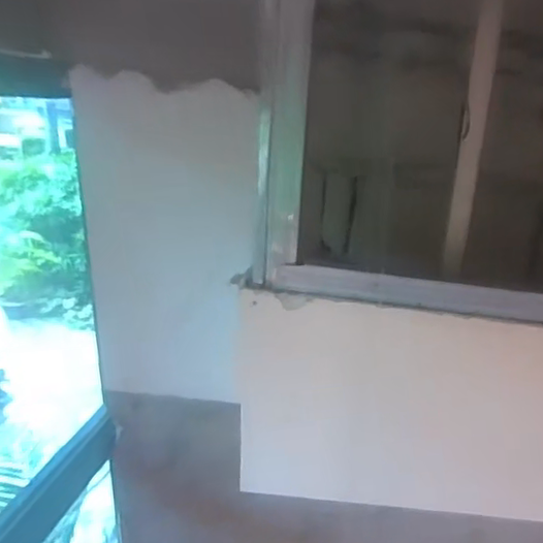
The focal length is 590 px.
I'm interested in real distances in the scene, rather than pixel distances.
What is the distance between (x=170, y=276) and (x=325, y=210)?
0.39 m

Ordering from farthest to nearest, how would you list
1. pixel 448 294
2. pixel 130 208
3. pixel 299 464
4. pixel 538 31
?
pixel 130 208 > pixel 538 31 > pixel 299 464 > pixel 448 294

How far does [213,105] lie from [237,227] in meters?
0.24

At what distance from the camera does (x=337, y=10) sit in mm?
1144

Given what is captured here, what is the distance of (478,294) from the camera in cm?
92.3

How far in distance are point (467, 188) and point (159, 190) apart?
662 millimetres

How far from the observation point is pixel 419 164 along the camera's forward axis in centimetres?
118.6

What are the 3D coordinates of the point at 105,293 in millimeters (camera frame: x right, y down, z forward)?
(-359, 63, 1451)

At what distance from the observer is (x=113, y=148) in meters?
1.34

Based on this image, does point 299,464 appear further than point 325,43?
No

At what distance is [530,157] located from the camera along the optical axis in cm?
121.8

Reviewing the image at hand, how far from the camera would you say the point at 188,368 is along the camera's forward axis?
144.8 centimetres

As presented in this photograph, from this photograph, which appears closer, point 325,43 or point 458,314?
point 458,314

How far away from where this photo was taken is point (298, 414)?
3.371 feet

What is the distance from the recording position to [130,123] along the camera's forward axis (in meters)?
1.32

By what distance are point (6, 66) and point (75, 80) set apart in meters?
0.11

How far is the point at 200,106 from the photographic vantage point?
1.27 metres

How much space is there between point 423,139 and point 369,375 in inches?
18.86

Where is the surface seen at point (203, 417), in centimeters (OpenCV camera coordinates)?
(-17.4, 39.2, 159.0)

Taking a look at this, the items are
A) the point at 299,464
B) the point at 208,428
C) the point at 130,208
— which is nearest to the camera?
the point at 299,464

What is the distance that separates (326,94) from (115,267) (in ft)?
1.95

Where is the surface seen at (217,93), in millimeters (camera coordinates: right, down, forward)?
(-87, -324, 1253)

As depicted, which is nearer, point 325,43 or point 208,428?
point 325,43
